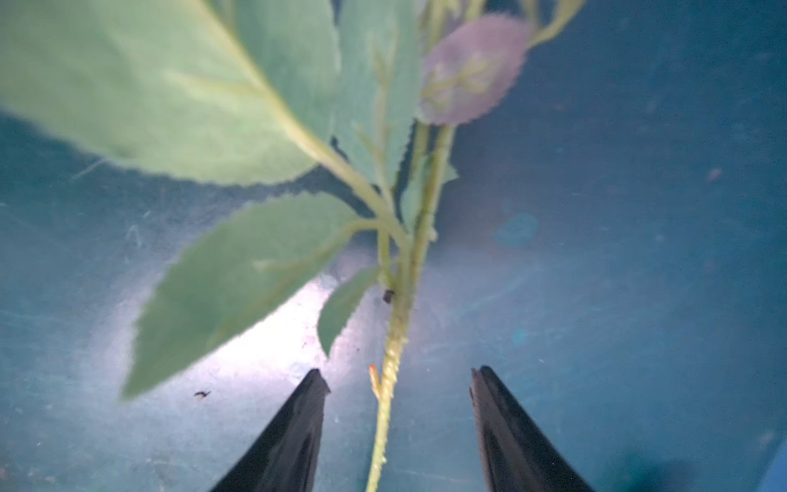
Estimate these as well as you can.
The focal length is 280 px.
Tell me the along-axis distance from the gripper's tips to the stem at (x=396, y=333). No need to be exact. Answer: Around 0.03 metres forward.
